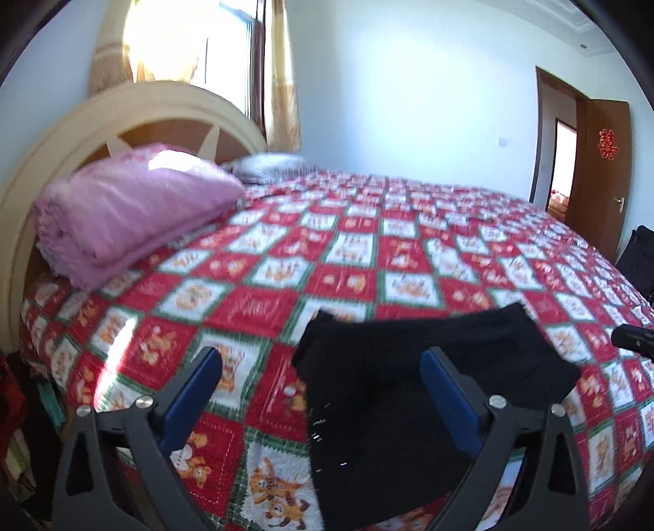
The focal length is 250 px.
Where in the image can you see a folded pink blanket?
(131,213)

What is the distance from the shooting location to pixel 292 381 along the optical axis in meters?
0.216

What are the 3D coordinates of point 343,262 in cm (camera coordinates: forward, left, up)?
(41.1, -4.1, 2.8)

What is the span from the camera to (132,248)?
380 millimetres

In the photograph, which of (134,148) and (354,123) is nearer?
(134,148)

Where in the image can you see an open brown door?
(601, 172)

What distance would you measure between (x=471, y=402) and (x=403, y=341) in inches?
5.04

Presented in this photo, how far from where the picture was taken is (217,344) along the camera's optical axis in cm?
24.9

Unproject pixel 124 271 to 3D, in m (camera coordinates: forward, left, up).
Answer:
(0.374, 0.373, 0.014)

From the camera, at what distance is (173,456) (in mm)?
146

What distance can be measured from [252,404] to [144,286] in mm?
284

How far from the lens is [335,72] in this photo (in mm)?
1718

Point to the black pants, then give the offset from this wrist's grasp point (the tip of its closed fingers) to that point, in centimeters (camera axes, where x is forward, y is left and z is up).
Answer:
(413, 392), offset (3.6, -7.2, -5.1)

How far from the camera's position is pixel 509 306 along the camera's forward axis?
0.765ft

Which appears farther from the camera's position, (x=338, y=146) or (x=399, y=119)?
(x=338, y=146)

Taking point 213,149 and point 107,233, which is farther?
point 213,149

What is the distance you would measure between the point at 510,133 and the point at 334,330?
2.682 meters

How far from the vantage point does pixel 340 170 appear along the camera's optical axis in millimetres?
2215

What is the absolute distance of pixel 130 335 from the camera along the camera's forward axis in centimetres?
25.2

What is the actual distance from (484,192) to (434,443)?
1.515 metres

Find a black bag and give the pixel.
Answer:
(638, 262)
